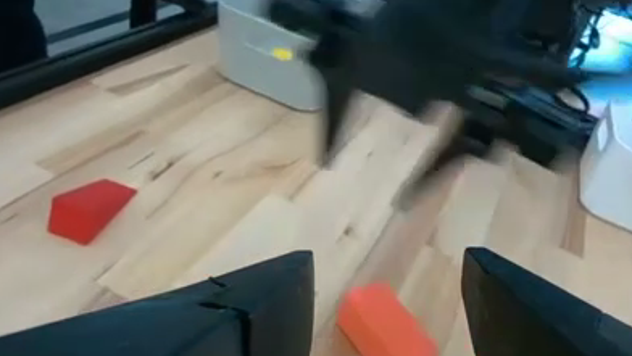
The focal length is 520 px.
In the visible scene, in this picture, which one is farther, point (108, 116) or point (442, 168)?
point (108, 116)

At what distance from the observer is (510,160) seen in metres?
0.56

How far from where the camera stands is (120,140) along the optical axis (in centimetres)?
44.7

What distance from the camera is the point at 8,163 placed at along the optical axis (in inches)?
15.66

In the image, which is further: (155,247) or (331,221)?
(331,221)

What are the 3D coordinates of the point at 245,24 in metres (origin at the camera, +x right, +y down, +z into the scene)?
(-0.068, -0.150, 0.518)

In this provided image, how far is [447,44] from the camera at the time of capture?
0.21 m

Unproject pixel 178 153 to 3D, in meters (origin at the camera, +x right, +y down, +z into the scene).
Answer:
(-0.117, -0.020, 0.451)

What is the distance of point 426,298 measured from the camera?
378mm

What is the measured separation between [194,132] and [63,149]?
4.24 inches

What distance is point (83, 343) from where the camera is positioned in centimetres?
5.2

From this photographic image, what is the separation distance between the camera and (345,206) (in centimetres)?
44.1

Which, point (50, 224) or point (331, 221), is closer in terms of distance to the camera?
point (50, 224)

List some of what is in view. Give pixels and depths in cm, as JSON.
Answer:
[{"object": "orange block", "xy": [387, 335], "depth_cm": 30.8}]

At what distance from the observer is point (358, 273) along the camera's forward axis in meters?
0.38

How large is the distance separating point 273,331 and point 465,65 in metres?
0.17

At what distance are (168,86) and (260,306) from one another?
49.2cm

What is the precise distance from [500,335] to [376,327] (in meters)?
0.24
